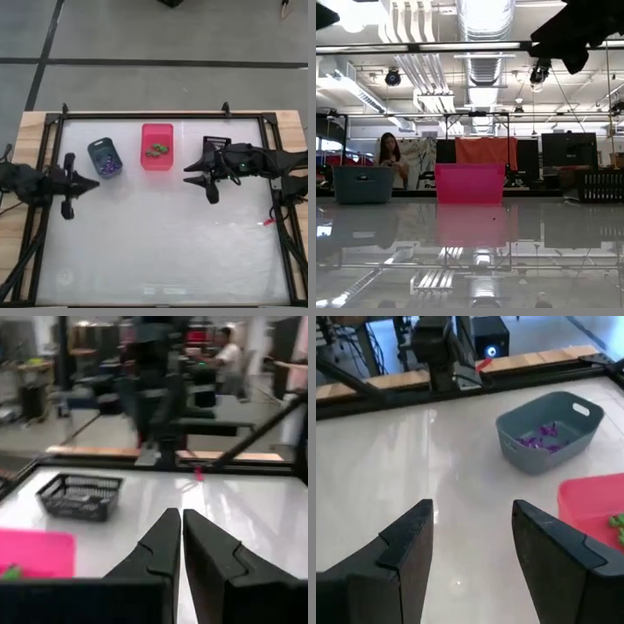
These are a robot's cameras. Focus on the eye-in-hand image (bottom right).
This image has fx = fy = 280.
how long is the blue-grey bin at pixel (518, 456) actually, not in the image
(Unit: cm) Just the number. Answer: 17.2
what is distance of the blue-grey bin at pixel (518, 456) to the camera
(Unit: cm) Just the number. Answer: 42.3
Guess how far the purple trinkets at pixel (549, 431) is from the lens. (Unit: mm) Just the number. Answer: 477
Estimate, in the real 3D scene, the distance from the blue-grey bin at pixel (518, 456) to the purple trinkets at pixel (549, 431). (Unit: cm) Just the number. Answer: 9.7
